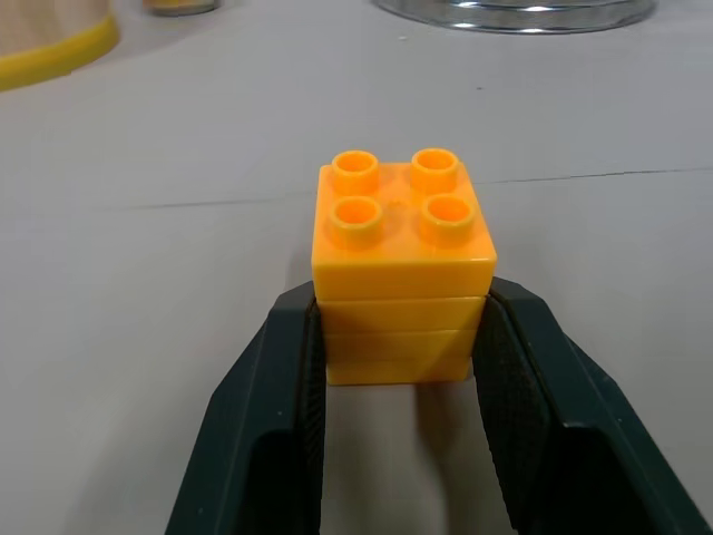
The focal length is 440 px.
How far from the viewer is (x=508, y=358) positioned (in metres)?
0.071

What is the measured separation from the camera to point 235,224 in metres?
0.139

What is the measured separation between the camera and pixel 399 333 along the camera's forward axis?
0.289 feet

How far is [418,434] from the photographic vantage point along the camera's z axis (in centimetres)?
8.7

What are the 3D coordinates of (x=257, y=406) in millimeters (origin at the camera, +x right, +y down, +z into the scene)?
(-14, 19, 61)

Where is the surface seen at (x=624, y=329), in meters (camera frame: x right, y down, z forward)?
(0.064, 0.014, 0.104)

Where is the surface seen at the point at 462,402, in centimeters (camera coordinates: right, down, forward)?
(2.2, 2.7, 8.9)

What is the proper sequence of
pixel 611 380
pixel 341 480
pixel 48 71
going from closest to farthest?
pixel 611 380
pixel 341 480
pixel 48 71

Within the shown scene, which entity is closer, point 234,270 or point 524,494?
point 524,494

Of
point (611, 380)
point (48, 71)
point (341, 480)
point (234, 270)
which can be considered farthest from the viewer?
point (48, 71)

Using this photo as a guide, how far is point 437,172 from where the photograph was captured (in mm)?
87

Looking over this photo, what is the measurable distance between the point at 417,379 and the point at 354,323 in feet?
0.079

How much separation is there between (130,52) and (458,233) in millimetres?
272

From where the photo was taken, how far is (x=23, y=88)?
0.741 feet

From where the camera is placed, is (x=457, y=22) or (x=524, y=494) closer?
(x=524, y=494)

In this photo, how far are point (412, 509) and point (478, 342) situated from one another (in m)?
0.034

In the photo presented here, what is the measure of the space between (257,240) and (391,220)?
2.40 inches

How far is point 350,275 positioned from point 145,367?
5.7 centimetres

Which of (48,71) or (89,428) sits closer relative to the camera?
(89,428)

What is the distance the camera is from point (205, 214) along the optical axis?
14.3 cm

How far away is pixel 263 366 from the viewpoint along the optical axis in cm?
6.6

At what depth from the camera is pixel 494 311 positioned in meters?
0.078

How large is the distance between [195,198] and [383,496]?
113mm
